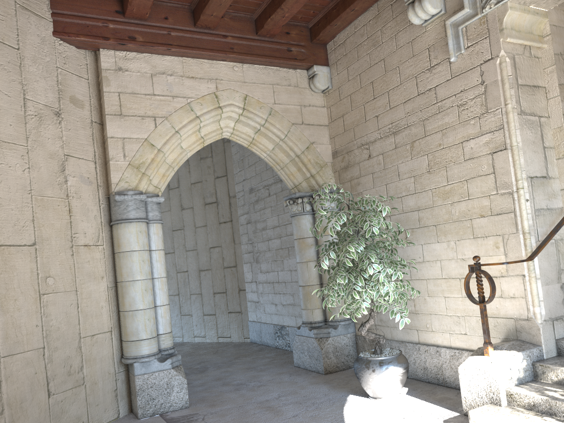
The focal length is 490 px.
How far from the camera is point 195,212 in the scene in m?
7.54

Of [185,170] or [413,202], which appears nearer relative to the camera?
[413,202]

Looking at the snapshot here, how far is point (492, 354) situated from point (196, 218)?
5.35 metres

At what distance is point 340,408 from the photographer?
3456 mm

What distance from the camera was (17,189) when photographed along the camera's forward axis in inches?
126

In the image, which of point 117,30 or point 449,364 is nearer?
point 449,364

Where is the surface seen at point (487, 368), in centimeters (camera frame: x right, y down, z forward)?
(121, 79, 288)

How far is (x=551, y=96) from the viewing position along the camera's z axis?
3243 mm

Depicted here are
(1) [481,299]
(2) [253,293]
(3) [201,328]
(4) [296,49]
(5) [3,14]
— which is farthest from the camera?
(3) [201,328]

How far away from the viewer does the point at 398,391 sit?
3534mm

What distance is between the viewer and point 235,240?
7.11 metres

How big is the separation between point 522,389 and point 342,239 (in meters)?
1.53

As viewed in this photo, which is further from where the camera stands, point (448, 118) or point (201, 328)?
point (201, 328)

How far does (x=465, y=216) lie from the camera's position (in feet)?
11.3

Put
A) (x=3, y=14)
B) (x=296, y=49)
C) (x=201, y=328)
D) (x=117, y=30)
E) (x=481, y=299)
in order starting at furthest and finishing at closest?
1. (x=201, y=328)
2. (x=296, y=49)
3. (x=117, y=30)
4. (x=3, y=14)
5. (x=481, y=299)

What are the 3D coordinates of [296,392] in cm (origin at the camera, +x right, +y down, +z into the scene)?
(12, 130, 399)

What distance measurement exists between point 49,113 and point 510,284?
3402 mm

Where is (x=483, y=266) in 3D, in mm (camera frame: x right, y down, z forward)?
(1382, 223, 3341)

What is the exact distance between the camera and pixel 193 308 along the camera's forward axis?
760 cm

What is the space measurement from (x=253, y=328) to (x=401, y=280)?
3.58m

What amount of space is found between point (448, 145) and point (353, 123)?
118 cm

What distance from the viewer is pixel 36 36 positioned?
350 cm

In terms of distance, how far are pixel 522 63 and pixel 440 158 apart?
0.81 m
